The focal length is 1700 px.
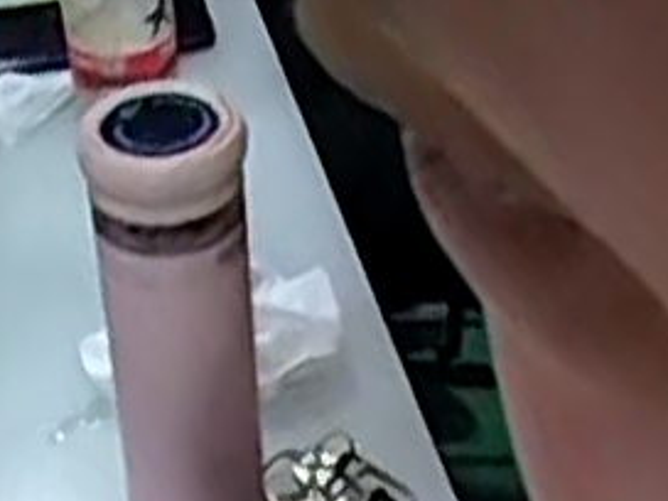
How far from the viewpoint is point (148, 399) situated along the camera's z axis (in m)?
0.715

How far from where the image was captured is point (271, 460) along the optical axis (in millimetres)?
821

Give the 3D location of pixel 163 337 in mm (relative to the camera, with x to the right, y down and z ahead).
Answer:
(-71, 36, 705)

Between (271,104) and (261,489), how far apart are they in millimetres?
402

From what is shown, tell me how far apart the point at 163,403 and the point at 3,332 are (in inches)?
13.70

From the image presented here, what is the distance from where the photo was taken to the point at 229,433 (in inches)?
30.45

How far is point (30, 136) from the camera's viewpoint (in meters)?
1.126

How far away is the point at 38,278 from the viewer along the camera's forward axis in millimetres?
1104

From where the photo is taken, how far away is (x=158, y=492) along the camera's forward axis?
744mm

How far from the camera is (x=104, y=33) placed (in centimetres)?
102.7

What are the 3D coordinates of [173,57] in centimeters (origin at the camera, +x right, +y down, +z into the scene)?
(-10.3, -12.3, 108.1)

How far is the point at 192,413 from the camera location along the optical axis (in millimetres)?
742

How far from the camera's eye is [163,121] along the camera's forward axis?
2.255 feet

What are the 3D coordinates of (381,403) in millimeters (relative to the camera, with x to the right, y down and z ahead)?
(23, 76, 853)

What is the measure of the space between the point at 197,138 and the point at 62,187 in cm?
48.1

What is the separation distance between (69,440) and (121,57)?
0.907 ft

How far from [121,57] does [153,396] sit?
0.366 m

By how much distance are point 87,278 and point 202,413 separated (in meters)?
0.417
